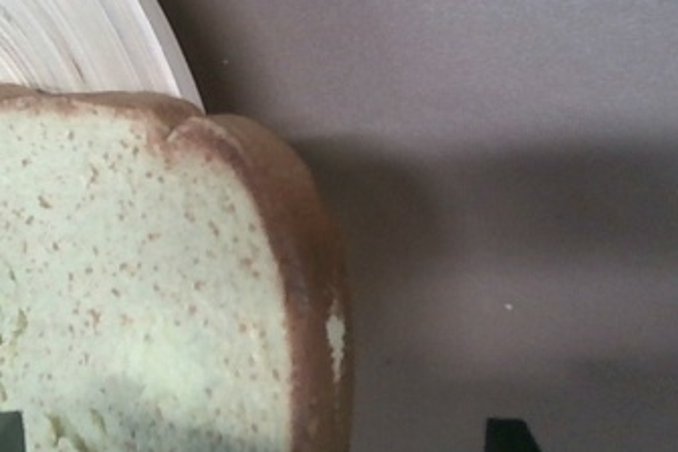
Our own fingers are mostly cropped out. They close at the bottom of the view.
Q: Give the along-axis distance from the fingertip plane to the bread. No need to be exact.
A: 6 mm
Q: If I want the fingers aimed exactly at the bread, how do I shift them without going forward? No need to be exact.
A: left: 25 mm; up: 29 mm
